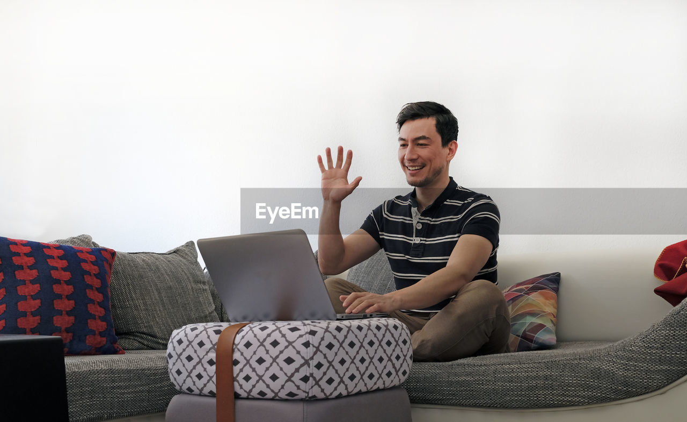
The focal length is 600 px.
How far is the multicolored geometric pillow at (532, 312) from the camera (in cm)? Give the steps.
Endpoints: (533, 277), (533, 350)
True span: about 23.6 cm
Span in the image = 350 - 277 = 73 px
Depth = focal length * true span / span in the image = 600 * 23.6 / 73 = 194.0 cm
